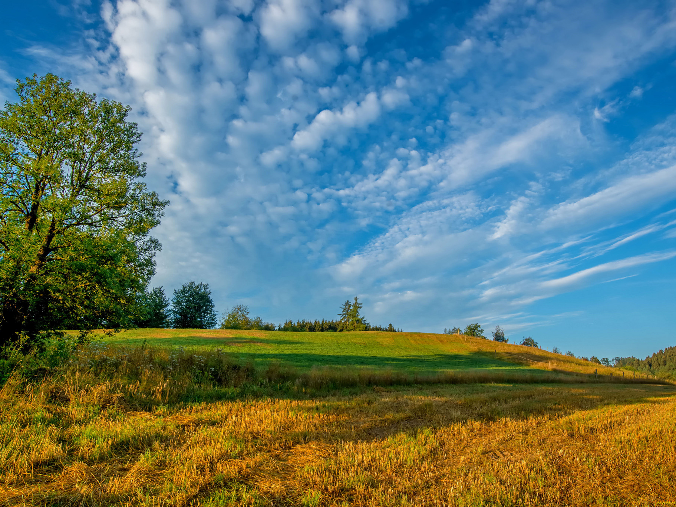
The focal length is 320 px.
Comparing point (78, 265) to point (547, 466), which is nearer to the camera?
point (547, 466)

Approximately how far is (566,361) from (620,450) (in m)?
61.5

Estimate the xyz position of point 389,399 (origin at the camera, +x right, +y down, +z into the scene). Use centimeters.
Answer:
(208, 596, 1309)

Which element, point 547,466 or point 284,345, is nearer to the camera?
point 547,466

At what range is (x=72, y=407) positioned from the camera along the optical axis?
26.7 ft

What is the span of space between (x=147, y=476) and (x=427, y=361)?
42290 millimetres

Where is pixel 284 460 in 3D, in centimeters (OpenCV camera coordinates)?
(-106, 413, 641)

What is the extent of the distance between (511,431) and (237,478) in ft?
23.4

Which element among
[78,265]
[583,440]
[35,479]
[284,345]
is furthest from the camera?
[284,345]

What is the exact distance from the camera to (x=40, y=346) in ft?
40.5

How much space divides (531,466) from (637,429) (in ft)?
17.8

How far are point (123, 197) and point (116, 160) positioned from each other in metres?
2.40

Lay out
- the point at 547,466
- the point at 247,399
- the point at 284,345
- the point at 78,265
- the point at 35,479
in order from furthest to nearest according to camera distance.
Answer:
the point at 284,345
the point at 78,265
the point at 247,399
the point at 547,466
the point at 35,479

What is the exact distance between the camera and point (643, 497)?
5016 mm

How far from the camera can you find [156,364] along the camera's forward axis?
13.5m

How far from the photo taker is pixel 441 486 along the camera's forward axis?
526 cm

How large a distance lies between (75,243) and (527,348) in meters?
74.1

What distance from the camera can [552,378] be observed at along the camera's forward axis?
101 feet

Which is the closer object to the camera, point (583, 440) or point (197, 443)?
point (197, 443)

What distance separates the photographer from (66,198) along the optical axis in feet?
48.8

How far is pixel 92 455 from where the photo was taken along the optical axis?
19.3 ft

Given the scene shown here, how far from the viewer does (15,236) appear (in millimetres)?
12998

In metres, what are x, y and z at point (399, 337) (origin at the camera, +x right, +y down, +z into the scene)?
(12.09, 16.70, 64.04)
